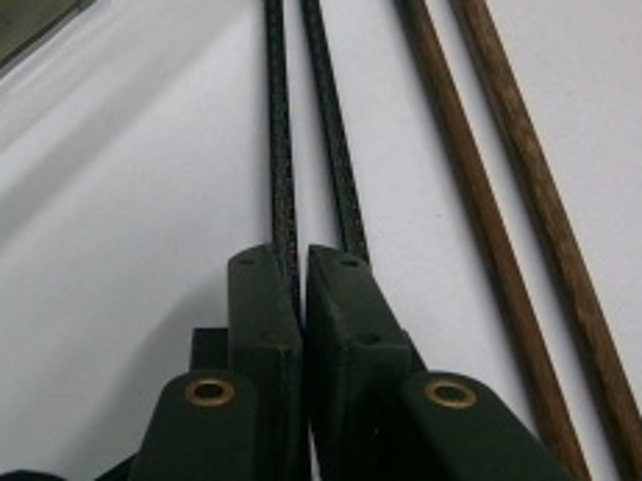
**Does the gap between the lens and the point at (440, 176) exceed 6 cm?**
yes

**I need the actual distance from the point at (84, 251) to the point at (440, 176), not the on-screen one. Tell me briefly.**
I'd say 7.8 cm.

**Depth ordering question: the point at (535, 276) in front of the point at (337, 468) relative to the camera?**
no

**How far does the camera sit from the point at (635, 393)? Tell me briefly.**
The depth is 12.1 cm.

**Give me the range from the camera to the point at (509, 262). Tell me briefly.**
Approximately 12.5 cm.

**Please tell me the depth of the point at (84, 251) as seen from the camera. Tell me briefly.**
11.7 cm from the camera.

